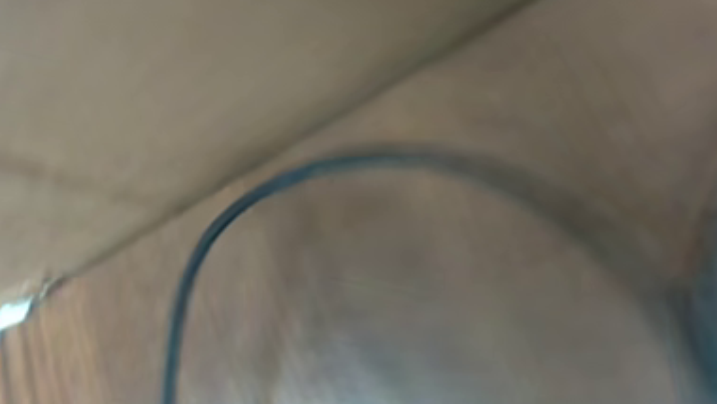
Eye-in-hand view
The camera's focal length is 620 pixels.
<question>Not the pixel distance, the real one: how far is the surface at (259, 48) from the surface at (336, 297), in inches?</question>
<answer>3.4in</answer>
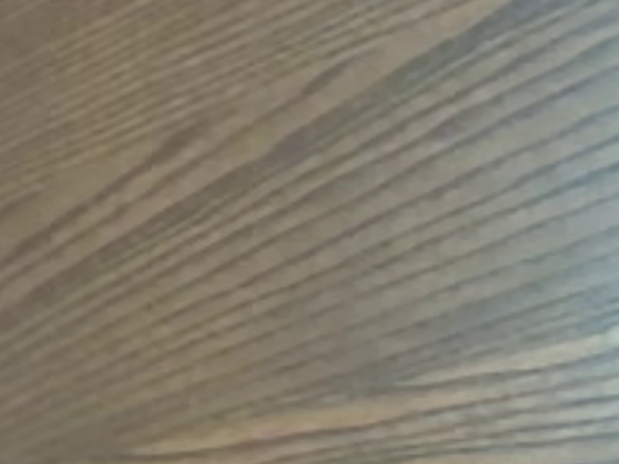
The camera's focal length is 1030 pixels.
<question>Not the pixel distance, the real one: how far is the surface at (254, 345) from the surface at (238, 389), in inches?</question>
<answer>0.8in</answer>
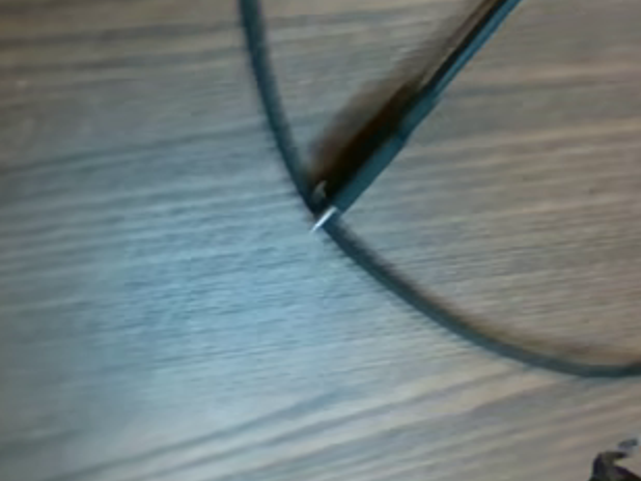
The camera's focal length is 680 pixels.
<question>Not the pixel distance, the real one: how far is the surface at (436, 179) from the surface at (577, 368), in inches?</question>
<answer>3.5in</answer>
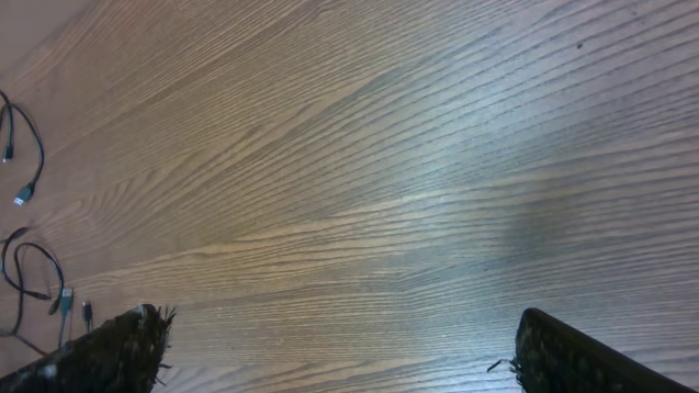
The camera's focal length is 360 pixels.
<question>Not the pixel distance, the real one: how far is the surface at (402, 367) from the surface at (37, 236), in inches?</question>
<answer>26.3in</answer>
